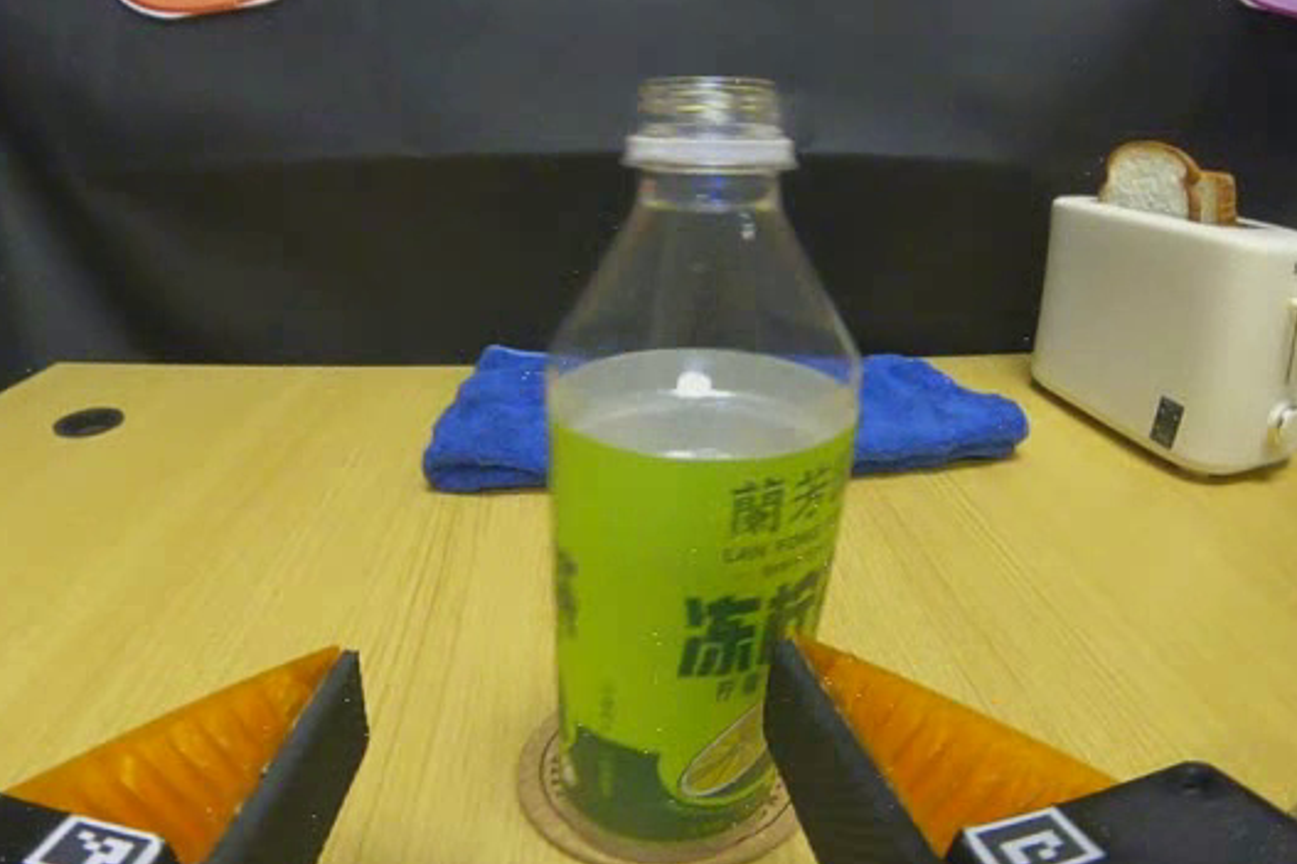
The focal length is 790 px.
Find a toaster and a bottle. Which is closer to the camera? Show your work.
Toaster: pixel (1187, 308), depth ≈ 31.6 cm
Bottle: pixel (707, 370), depth ≈ 12.3 cm
Compare the depths: 12.3 < 31.6
Closer to the camera: bottle
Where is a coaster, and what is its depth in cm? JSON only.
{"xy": [628, 855], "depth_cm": 15.2}
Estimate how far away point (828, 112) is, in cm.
48.2
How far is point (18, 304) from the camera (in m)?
0.593
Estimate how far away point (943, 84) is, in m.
0.474
